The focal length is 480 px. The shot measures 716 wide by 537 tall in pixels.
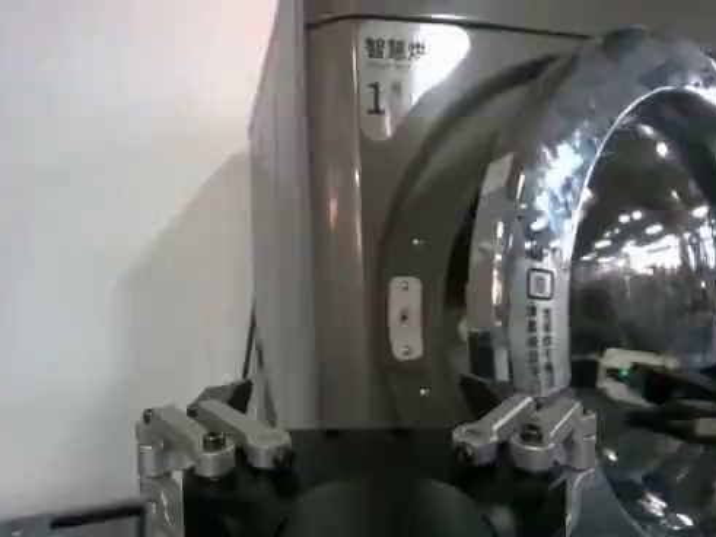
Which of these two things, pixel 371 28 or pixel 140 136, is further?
pixel 140 136

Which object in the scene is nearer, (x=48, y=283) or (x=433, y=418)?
(x=433, y=418)

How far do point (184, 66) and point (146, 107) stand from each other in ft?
0.438

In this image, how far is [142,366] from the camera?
1.038 meters

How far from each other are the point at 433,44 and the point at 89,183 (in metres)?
0.854

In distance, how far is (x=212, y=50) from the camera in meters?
1.132

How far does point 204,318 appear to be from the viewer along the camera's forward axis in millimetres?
1089

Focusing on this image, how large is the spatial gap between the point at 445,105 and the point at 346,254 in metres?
0.185

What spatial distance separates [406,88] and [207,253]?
2.443ft

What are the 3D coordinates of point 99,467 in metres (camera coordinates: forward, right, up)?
(0.996, -0.553, -0.426)

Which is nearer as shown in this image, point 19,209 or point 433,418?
point 433,418

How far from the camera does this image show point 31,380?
3.155 feet

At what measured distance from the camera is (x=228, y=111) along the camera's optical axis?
1.136m

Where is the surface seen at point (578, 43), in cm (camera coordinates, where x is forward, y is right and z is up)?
(54.3, 24.3, 25.0)

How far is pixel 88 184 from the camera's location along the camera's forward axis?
1.028 m

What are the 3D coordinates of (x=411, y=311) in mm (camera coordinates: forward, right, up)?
(495, 54, -44)

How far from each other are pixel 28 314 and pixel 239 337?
441 mm

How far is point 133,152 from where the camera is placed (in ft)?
3.486

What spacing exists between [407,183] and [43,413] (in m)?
0.934

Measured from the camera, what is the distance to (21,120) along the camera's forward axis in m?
0.994

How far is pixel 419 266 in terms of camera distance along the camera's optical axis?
1.642 ft
